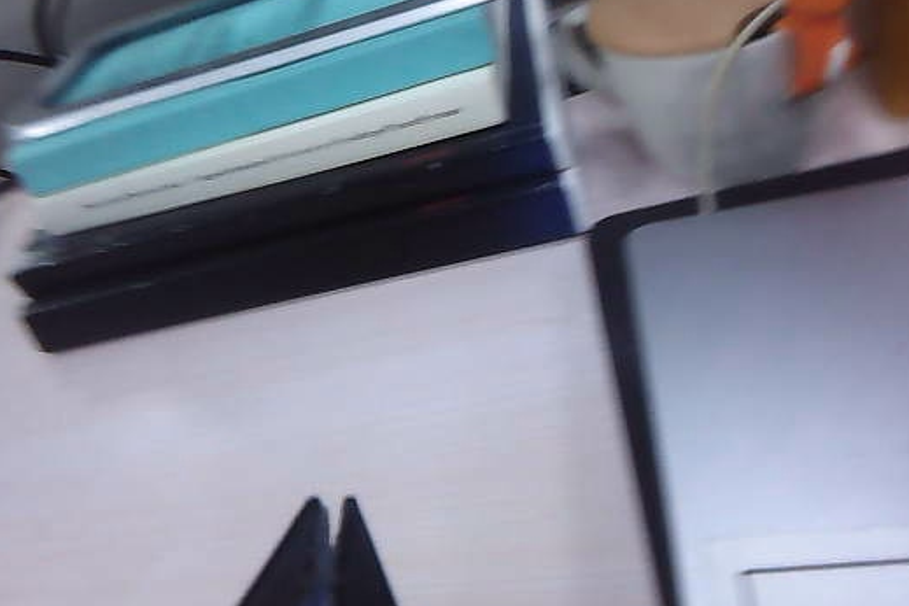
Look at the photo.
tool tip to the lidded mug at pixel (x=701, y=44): 25.4 cm
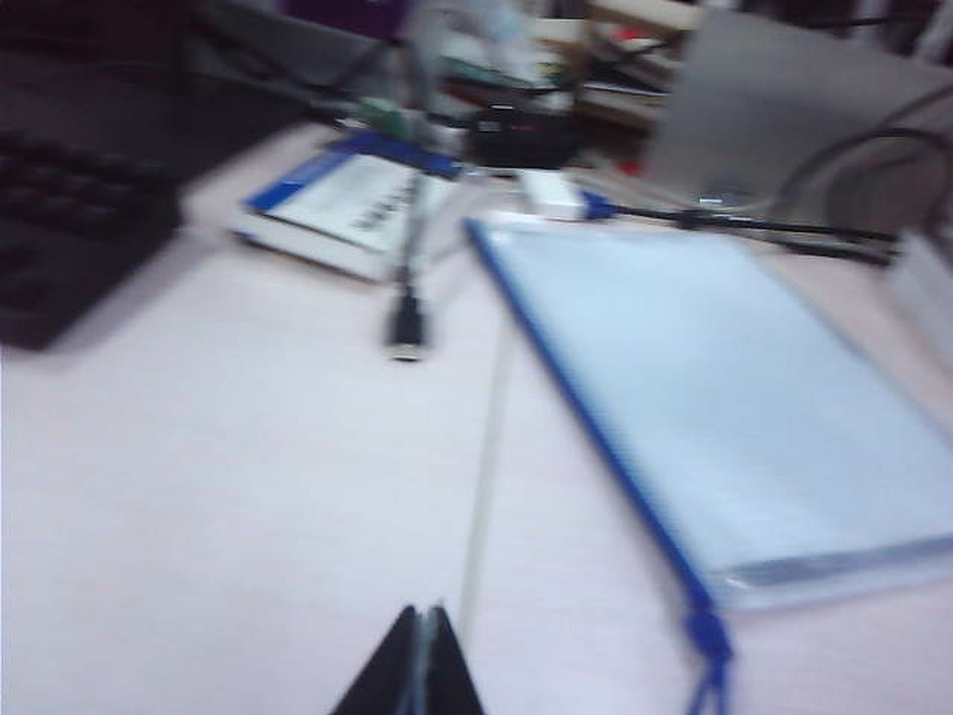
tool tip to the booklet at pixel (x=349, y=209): 36.8 cm
